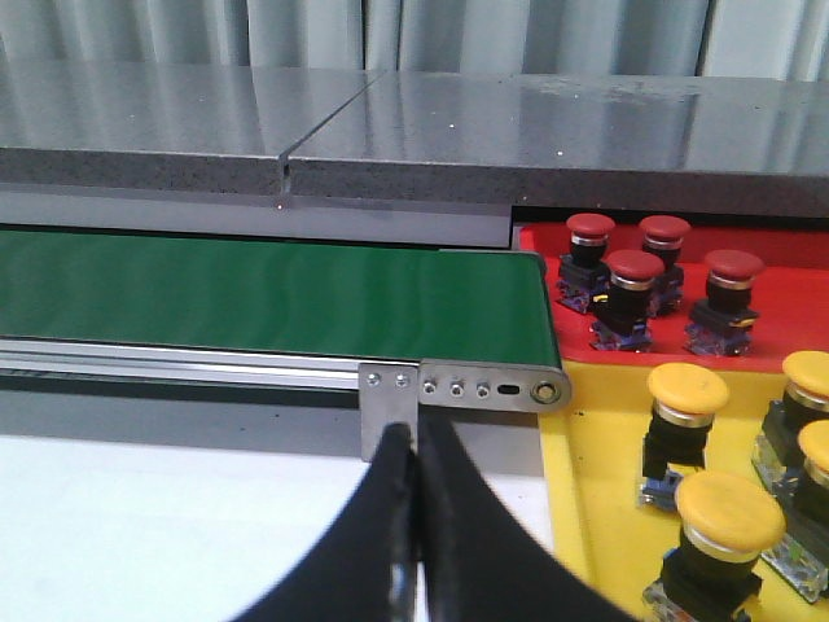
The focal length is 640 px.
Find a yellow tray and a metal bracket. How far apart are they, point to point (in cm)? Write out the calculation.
Yellow tray: at (612, 541), depth ≈ 32.1 cm
Metal bracket: at (390, 385), depth ≈ 34.7 cm
Difference in the image plane ≈ 13.3 cm
Depth difference = 34.7 - 32.1 = 2.6 cm
Distance = √(difference in the image plane² + depth difference²) = √(13.3² + 2.6²) = 13.6 cm
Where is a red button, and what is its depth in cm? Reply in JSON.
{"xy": [631, 264], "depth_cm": 43.3}
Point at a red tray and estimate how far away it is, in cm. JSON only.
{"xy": [790, 297], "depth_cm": 55.3}
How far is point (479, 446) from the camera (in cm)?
38.6
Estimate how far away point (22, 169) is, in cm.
65.4
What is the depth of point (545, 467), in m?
0.332
